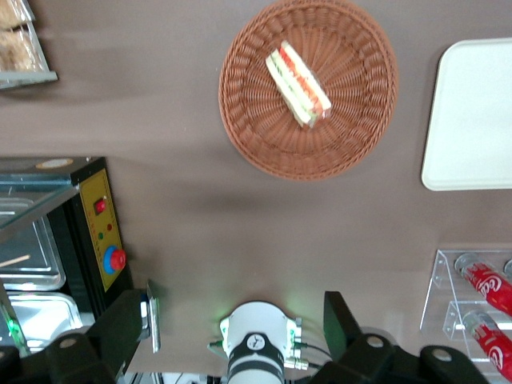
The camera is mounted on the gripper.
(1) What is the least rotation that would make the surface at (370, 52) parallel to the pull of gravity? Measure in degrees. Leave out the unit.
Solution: 28
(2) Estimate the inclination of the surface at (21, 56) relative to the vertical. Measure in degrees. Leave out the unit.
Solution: 85
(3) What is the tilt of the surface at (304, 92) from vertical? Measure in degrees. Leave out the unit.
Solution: 48
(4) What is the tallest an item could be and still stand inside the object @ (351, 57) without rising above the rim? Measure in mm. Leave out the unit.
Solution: 45
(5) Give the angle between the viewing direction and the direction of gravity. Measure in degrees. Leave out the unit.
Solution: 22
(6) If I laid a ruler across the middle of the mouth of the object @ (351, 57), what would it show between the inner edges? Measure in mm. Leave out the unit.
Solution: 274
